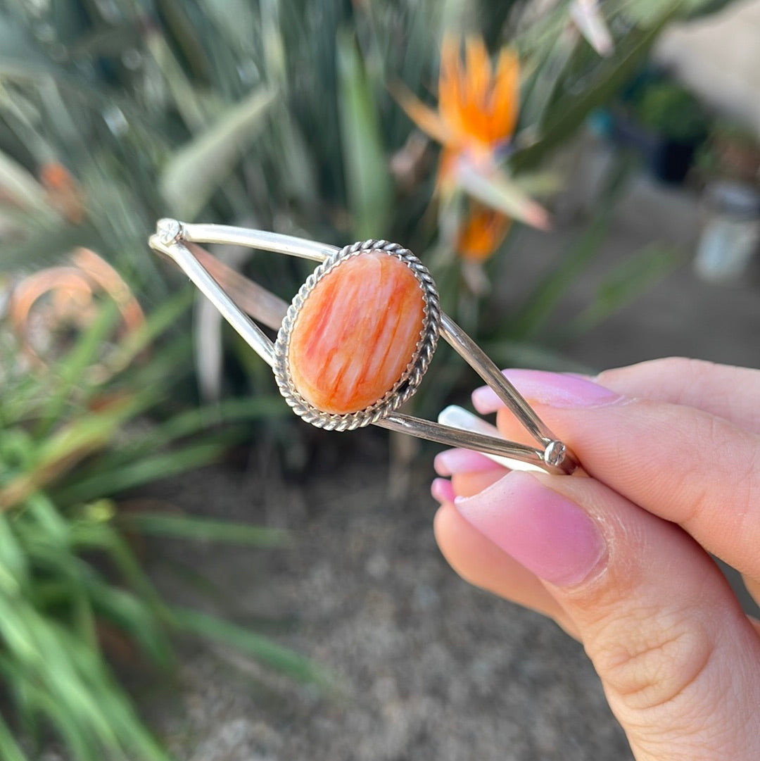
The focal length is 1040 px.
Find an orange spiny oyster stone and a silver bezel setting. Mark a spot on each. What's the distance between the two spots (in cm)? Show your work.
Orange spiny oyster stone: pixel (356, 334), depth: about 11.9 cm
Silver bezel setting: pixel (408, 373), depth: about 12.3 cm
Gap across the image: about 0.8 cm
Depth gap = 12.3 - 11.9 = 0.4 cm
Straight-line distance = sqrt(gap across the image^2 + depth gap^2) = sqrt(0.8^2 + 0.4^2) = 0.9 cm
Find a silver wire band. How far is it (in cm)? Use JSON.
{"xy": [450, 331], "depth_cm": 12.2}
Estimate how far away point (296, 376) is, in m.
0.122
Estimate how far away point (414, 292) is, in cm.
12.1
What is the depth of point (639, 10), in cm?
17.9
